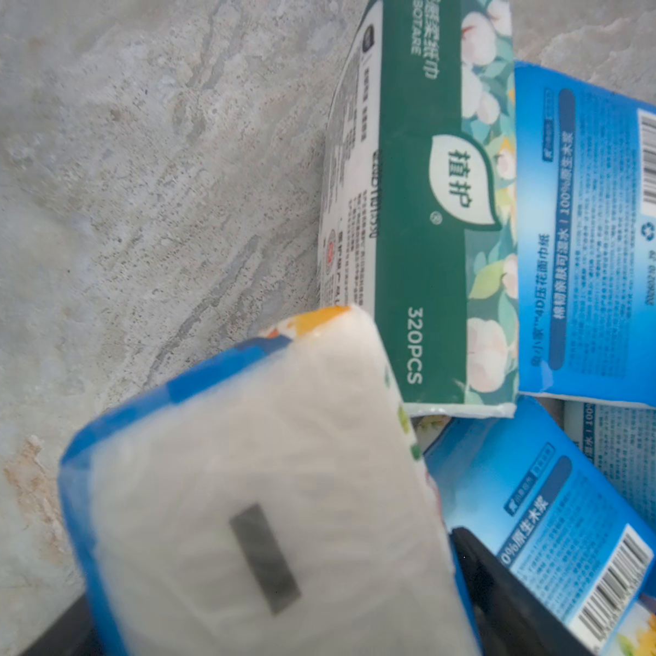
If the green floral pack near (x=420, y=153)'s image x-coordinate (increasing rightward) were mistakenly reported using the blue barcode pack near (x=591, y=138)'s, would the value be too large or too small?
Too large.
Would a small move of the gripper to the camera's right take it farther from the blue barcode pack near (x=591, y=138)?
No.
